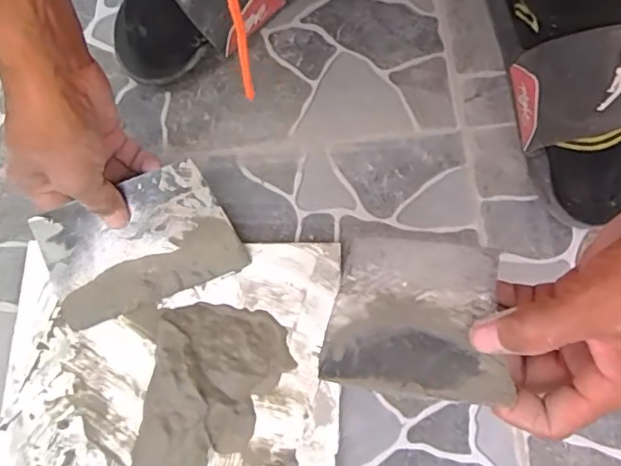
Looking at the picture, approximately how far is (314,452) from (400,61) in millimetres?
336

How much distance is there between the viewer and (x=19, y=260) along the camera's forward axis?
1.426ft

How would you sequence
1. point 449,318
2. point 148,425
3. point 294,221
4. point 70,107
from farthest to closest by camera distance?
point 294,221 → point 148,425 → point 70,107 → point 449,318

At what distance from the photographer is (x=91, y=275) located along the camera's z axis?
1.328 feet

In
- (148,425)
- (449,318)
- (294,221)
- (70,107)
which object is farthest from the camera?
(294,221)

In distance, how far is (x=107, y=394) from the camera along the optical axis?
399 mm

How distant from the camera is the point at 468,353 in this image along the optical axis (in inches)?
10.37

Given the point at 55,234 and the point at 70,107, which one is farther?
the point at 55,234

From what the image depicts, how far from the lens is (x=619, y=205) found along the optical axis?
1.321 feet

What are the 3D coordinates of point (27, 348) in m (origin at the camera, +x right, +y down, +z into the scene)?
(-0.214, 0.087, 0.410)

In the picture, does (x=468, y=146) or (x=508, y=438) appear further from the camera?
(x=468, y=146)

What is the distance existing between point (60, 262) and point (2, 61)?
144 millimetres

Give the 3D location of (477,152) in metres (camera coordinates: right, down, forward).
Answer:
(0.141, -0.068, 0.461)

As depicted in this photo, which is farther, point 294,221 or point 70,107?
point 294,221

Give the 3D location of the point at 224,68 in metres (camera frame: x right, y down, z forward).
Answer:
(-0.076, -0.146, 0.487)

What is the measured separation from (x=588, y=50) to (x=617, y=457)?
29.4 centimetres

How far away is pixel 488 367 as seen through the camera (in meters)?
0.257

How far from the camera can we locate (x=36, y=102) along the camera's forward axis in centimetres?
32.0

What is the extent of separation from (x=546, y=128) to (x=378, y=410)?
0.251m

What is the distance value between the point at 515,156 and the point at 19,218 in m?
0.414

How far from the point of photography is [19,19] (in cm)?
31.0

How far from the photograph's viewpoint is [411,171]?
1.497ft

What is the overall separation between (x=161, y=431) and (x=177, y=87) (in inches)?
11.30
